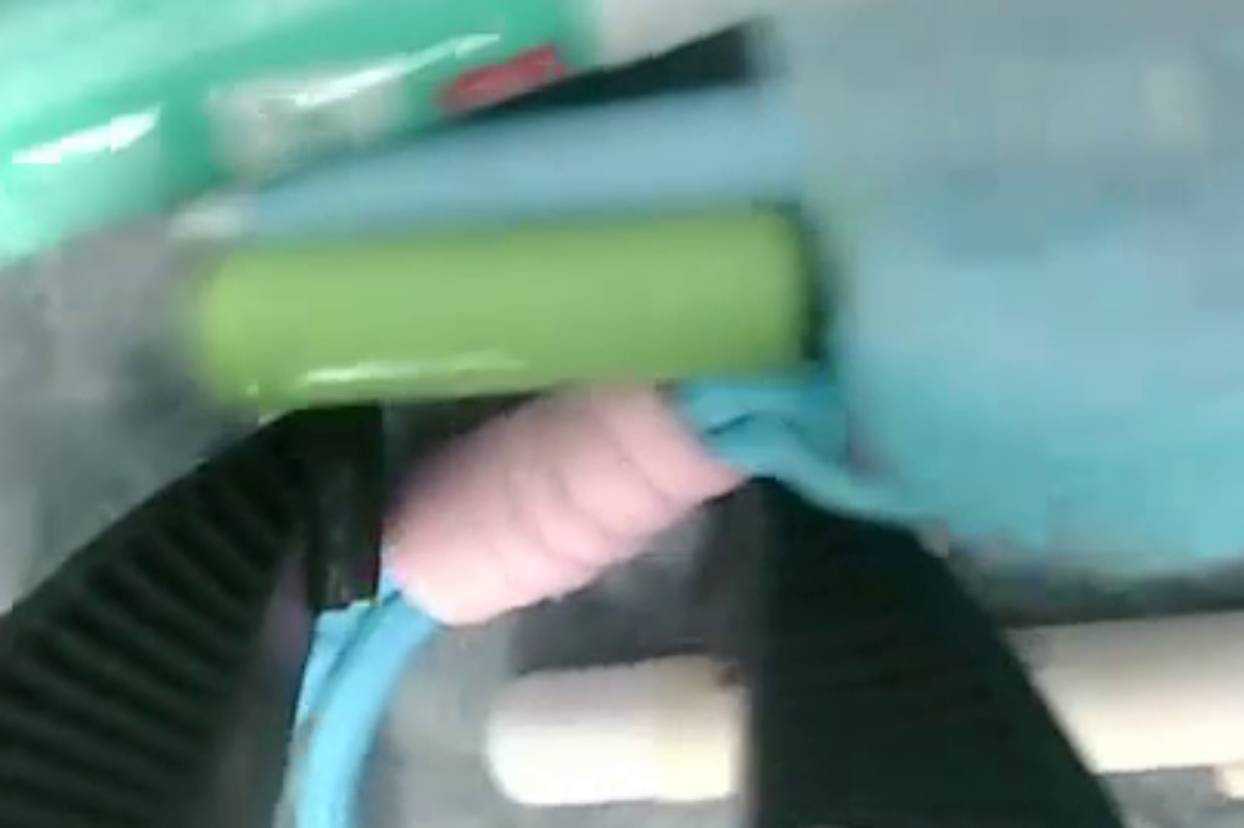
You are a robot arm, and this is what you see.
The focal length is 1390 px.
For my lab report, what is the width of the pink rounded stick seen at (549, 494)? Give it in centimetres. 1.6
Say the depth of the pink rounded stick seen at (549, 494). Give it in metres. 0.121
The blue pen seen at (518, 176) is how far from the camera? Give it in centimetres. 11.2
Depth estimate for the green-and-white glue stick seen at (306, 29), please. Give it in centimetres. 10.1
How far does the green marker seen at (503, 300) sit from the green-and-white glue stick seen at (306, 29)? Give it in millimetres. 27
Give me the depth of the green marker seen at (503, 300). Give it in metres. 0.111
